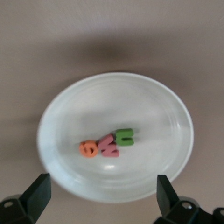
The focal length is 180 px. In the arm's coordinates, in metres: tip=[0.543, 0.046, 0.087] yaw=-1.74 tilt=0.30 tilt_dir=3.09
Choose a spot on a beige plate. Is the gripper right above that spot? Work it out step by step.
Beige plate: at (162, 107)
Spot straight below the gripper: (106, 129)
Offset right in the image ≈ 0.072 m
Offset up in the image ≈ 0.034 m
Image right, in the arm's axes = (cos(yaw), sin(yaw)) = (cos(-1.74), sin(-1.74)) = (-0.168, -0.986)
Image up, in the arm's axes = (-sin(yaw), cos(yaw)) = (0.986, -0.168)
Move = offset right * image right + offset up * image up = 0.072 * (-0.168, -0.986) + 0.034 * (0.986, -0.168) = (0.021, -0.077) m
Target = tip + move = (0.543, 0.046) + (0.021, -0.077) = (0.564, -0.031) m
Length of the move = sqrt(0.021^2 + (-0.077)^2) = 0.080 m
Lined up (within 0.02 m)? 0.080 >= 0.02, so no
